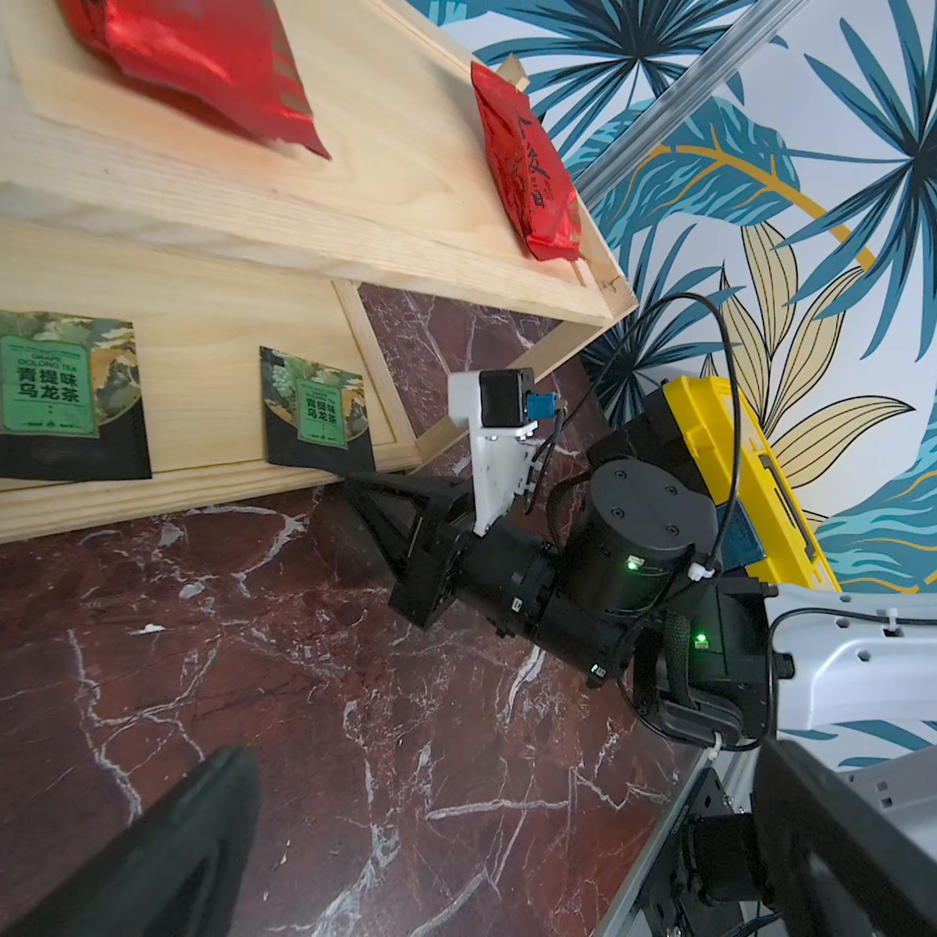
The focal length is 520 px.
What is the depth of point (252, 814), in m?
0.095
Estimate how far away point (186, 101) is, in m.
0.145
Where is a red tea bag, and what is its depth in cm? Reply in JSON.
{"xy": [530, 173], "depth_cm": 26.7}
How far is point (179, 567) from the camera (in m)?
0.292
